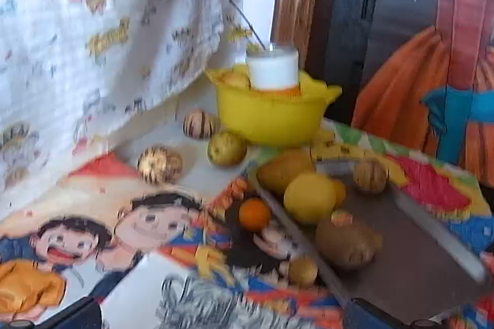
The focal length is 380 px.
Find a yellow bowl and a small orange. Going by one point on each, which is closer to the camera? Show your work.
Yellow bowl: pixel (265, 118), depth ≈ 54.5 cm
Small orange: pixel (254, 212), depth ≈ 39.0 cm
Comparison: 39.0 < 54.5
Closer: small orange
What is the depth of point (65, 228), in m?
0.360
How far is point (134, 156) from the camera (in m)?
0.521
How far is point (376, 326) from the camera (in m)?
0.114
